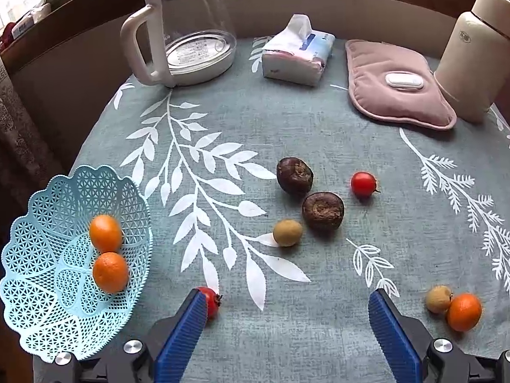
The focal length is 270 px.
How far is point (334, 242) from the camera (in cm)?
26.2
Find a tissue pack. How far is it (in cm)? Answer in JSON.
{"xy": [299, 56], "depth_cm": 33.7}
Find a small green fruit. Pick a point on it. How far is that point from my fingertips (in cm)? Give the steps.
Where the fingertips would meet: at (285, 293), depth ≈ 13.1 cm
Small green fruit: at (287, 232), depth ≈ 24.6 cm
Ahead = object depth - fingertip depth = 24.6 - 13.1 = 11.5 cm
Right of the fingertips ≈ 0.2 cm
Down from the fingertips ≈ -2.8 cm
Distance = √(ahead² + right² + down²) = √(11.5² + 0.2² + (-2.8)²) = 11.8 cm
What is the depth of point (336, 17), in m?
0.45
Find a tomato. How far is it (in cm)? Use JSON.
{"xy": [213, 301], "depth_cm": 21.9}
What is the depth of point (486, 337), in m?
0.21
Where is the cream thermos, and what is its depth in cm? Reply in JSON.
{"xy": [482, 54], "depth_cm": 25.7}
